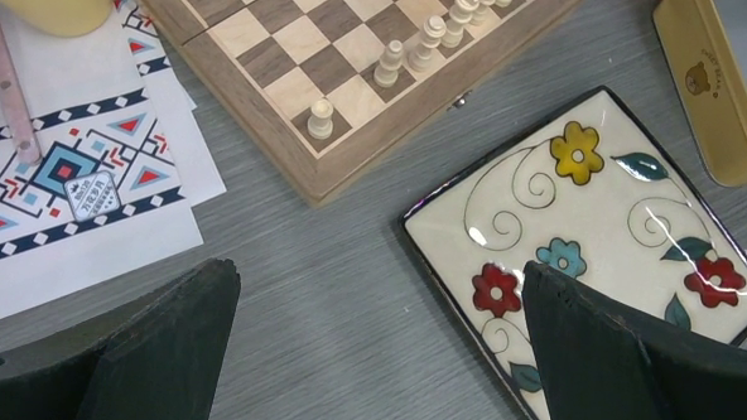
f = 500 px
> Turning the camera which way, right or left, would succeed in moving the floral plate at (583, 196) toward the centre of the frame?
Right
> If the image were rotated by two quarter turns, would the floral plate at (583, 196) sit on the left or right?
Left
